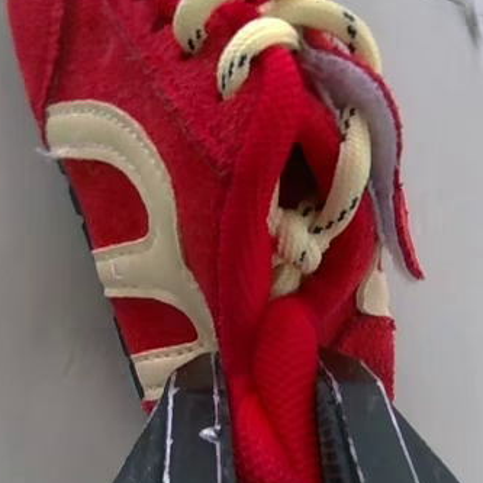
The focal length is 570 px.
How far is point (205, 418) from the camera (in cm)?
7.2
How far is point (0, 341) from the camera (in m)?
0.12
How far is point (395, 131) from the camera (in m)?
0.10
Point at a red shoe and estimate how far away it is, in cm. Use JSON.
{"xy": [189, 80], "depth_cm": 9.1}
